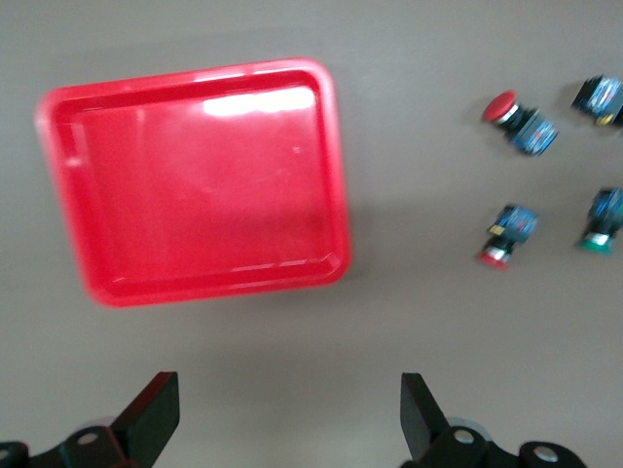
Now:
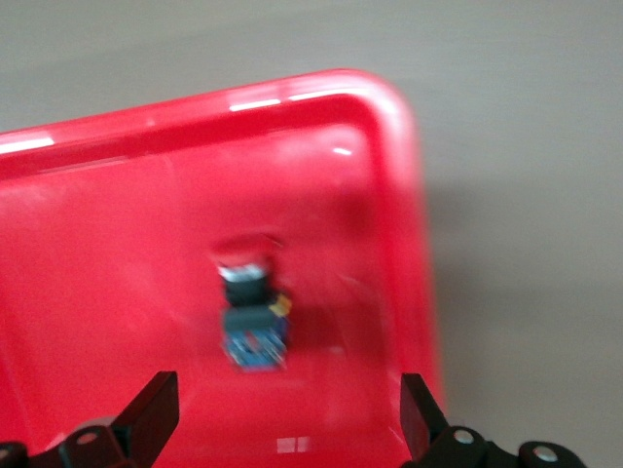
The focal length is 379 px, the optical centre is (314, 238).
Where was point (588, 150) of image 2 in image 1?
[418, 103]
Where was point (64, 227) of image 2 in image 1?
[145, 136]
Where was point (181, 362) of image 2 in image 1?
[209, 216]
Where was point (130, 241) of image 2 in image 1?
[184, 145]
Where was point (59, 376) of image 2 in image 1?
[135, 227]
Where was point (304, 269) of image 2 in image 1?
[280, 161]
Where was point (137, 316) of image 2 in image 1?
[185, 189]
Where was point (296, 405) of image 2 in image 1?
[274, 240]
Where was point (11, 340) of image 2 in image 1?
[106, 205]
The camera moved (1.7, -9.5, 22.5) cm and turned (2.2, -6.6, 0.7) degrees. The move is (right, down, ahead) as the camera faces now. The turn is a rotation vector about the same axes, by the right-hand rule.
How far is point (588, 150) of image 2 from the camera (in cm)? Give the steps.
Match in image 1: (418, 103)
Lens distortion: small
Corrected for the turn = (418, 103) rotated by (-2.2, 6.6, -0.7) degrees = (463, 113)
Parallax in x = 463 - 588 = -125 px
Pixels from centre = 463 - 314 = 149 px
Depth = (focal length * move right - pixels from centre * move ahead) / parallax = (379 * 1.7 - 149 * 22.5) / (-125) = (644.3 - 3352.5) / (-125) = -2708.2 / (-125) = 21.7 cm
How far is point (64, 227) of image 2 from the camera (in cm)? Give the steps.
Match in image 1: (145, 136)
Lens distortion: small
Corrected for the turn = (145, 136) rotated by (-2.2, 6.6, -0.7) degrees = (195, 157)
Parallax in x = 195 - 64 = 131 px
Pixels from centre = 195 - 314 = -119 px
Depth = (focal length * move right - pixels from centre * move ahead) / parallax = (379 * 1.7 - (-119) * 22.5) / 131 = (644.3 - (-2677.5)) / 131 = 3321.8 / 131 = 25.4 cm
